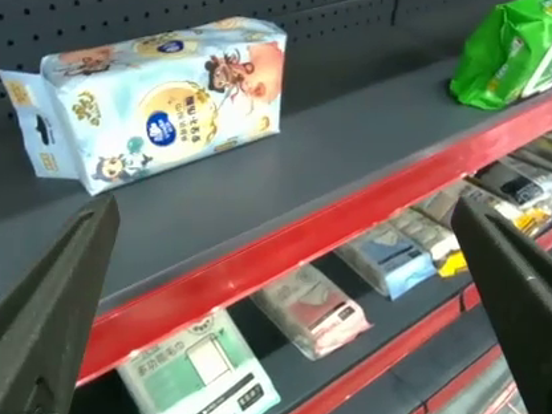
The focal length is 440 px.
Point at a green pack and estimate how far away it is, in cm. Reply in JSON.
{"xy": [528, 43], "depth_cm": 45.0}
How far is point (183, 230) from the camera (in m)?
0.37
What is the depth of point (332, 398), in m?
0.73
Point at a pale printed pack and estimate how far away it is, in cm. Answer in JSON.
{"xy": [157, 102], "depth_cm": 38.4}
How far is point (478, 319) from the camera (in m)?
1.25
